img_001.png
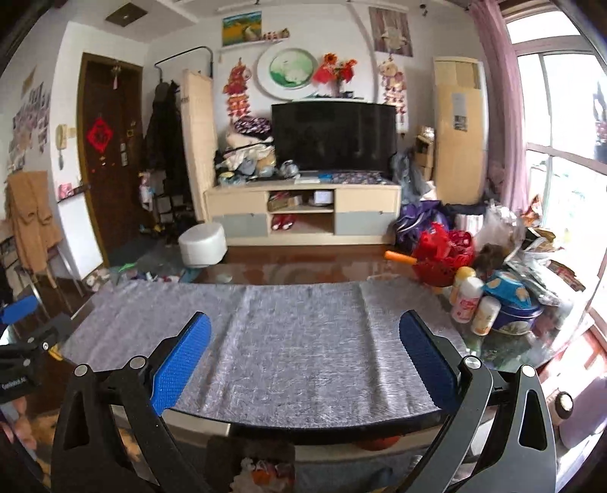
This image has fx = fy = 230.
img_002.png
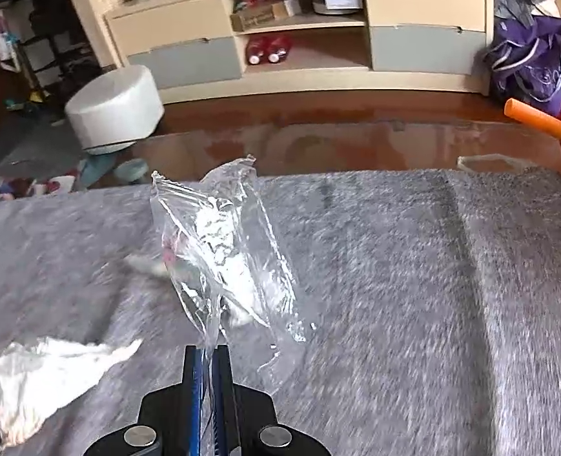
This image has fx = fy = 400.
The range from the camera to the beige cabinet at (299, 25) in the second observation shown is 1.38 meters.
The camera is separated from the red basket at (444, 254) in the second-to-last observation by 0.56 meters.
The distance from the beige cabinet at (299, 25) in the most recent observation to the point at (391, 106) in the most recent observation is 0.45 meters.
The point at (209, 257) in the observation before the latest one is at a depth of 1.45 meters.
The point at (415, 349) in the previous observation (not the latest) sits 0.09 meters from the camera.
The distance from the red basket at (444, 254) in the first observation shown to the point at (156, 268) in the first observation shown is 1.79 meters.
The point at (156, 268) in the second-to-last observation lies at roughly 1.53 meters from the camera.
